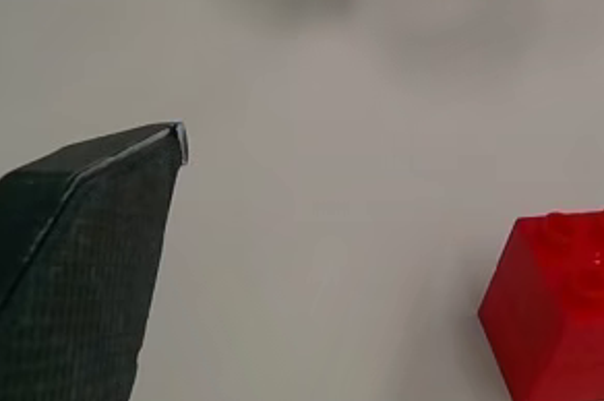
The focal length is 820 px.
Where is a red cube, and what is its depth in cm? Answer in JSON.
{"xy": [580, 309], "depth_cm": 17.0}
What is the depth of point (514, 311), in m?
0.190
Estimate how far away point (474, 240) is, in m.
0.228
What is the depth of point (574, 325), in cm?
16.8
